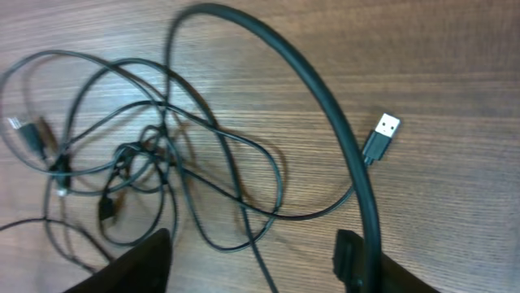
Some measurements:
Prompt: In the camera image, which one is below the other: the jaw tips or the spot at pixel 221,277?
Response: the spot at pixel 221,277

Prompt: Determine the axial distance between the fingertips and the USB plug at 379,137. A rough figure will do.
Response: 9 centimetres

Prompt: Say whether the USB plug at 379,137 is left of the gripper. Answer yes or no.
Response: no

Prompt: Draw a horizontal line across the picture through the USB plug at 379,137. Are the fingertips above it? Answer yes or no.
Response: no

